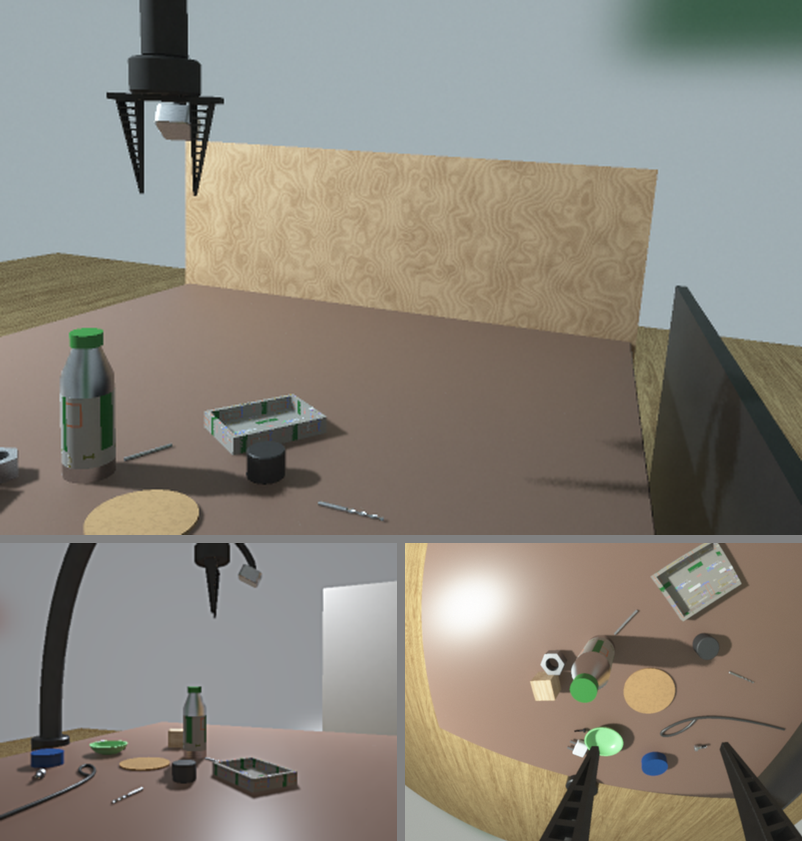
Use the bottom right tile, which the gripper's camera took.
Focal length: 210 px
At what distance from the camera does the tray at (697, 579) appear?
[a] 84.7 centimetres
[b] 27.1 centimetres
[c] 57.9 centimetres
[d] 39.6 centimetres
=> b
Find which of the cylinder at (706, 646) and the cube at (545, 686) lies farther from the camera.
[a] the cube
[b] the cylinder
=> a
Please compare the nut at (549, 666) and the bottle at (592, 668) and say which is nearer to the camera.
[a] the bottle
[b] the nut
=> a
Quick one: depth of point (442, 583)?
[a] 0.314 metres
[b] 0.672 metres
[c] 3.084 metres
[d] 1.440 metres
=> a
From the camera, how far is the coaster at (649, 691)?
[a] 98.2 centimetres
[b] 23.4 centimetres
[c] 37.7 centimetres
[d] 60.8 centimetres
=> c
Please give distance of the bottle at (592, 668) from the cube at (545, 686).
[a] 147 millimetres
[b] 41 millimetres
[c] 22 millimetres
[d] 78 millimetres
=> a
